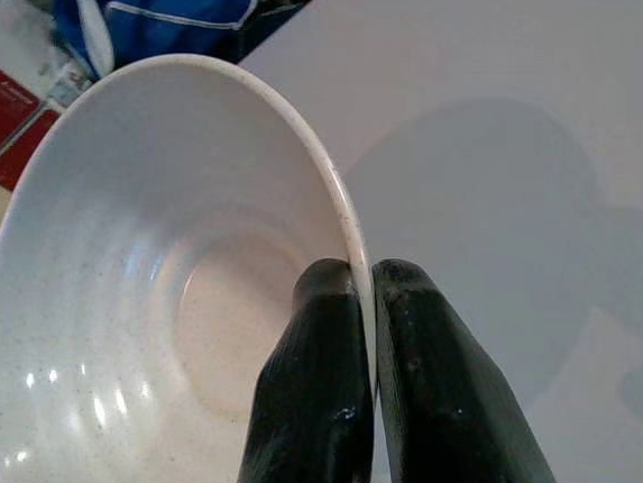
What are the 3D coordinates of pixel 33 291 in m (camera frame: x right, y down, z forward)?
(-0.111, 0.019, 0.178)

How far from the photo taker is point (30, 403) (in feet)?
0.570

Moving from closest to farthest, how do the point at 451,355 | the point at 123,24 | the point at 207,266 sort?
the point at 451,355 → the point at 207,266 → the point at 123,24

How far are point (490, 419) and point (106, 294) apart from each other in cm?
16.4

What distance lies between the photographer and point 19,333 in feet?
0.581

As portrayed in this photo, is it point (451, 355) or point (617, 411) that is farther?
point (617, 411)

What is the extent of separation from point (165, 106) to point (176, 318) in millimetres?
83

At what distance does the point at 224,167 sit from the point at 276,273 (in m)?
0.039

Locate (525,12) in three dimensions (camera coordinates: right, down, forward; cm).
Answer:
(12.3, -13.8, 27.4)

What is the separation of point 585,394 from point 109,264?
0.593 feet

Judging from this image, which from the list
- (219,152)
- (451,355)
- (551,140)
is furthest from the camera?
(551,140)

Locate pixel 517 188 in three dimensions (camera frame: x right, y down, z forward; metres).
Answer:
(0.092, -0.025, 0.214)

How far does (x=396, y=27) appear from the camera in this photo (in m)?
0.356

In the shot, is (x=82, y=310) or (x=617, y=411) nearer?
(x=617, y=411)

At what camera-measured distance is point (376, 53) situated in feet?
1.165

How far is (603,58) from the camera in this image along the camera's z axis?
0.222 metres

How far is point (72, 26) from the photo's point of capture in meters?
0.605

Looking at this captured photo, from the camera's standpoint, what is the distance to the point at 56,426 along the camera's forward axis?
6.79 inches

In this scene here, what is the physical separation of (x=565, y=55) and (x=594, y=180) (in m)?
0.085

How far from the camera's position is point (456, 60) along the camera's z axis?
290 millimetres

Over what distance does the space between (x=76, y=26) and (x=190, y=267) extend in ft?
1.897

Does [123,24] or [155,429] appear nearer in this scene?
[155,429]

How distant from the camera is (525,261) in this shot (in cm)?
19.4
